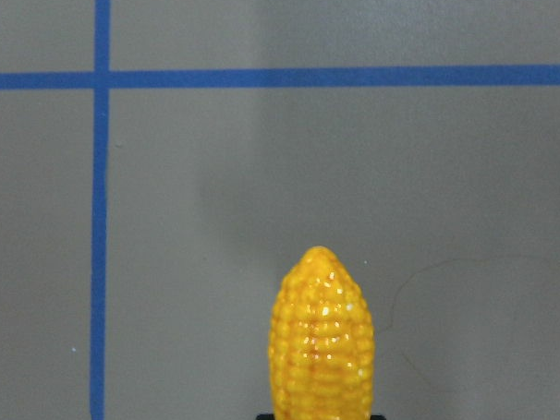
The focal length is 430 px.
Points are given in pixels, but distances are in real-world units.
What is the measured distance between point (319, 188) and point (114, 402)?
0.183 meters

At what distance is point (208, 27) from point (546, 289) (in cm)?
23.0

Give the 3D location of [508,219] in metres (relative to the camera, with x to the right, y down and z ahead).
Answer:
(0.118, 0.005, 0.218)

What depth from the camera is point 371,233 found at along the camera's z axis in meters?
0.231

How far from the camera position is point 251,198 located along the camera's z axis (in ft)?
0.796

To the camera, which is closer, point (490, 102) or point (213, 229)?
point (490, 102)

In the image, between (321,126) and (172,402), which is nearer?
(321,126)

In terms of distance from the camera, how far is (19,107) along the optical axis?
266mm

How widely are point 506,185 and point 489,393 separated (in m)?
0.110

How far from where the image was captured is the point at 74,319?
26.8 centimetres

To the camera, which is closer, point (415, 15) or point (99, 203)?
point (415, 15)

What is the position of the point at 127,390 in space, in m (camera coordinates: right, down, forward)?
(-0.094, 0.112, 0.264)

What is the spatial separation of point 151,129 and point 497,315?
8.55 inches

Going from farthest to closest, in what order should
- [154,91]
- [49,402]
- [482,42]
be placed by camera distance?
1. [49,402]
2. [154,91]
3. [482,42]

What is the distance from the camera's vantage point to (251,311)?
0.808 ft

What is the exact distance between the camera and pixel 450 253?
0.224m

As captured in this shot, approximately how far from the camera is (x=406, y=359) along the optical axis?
23.1 centimetres

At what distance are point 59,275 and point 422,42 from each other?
0.829ft

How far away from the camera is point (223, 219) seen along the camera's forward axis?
246 millimetres

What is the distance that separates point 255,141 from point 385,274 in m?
0.103

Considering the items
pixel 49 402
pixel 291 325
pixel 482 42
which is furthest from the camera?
pixel 49 402

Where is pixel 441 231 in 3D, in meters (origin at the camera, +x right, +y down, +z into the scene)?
(0.085, 0.011, 0.225)

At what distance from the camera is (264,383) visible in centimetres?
24.7
